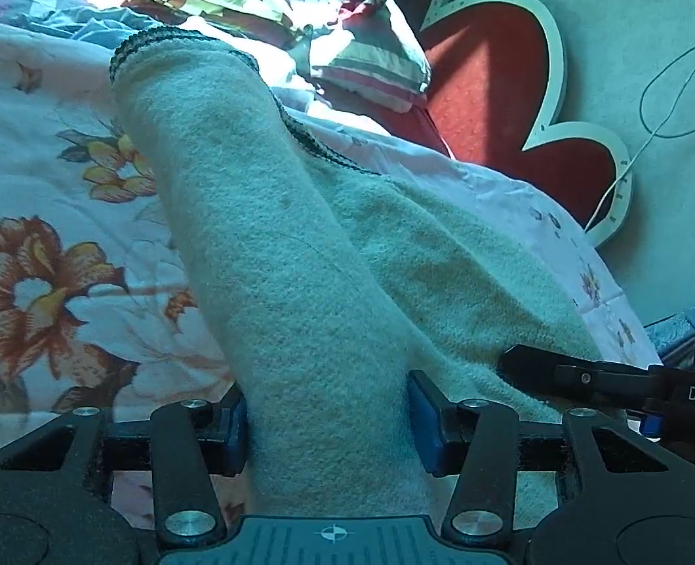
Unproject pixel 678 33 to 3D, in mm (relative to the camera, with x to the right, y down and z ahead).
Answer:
(1053, -767, 1131)

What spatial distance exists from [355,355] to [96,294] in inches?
6.46

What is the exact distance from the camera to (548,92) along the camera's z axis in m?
1.407

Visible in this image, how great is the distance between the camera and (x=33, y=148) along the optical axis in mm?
241

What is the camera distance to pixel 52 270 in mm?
214

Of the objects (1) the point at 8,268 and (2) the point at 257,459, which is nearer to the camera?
(2) the point at 257,459

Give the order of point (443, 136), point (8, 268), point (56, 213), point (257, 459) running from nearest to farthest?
point (257, 459) < point (8, 268) < point (56, 213) < point (443, 136)

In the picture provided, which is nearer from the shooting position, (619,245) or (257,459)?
(257,459)

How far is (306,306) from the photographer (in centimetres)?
12.3

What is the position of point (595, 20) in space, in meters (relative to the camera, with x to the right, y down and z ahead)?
(0.851, -0.876, 1.333)

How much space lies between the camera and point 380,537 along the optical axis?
0.062 metres

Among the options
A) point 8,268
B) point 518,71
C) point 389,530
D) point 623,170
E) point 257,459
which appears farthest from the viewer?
point 518,71

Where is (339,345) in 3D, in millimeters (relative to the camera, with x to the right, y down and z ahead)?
(-2, 16, 121)

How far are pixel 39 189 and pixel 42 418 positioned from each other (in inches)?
5.22

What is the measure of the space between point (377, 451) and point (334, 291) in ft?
0.139

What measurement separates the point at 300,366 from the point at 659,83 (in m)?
1.600

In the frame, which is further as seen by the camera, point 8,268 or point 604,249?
point 604,249

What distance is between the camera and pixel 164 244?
274mm

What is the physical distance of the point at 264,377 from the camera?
11.4 cm

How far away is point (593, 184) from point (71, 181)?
142.2cm

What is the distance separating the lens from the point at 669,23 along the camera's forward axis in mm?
1151

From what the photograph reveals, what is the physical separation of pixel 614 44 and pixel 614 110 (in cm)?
23.9

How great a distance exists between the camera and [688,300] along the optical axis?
3.885ft
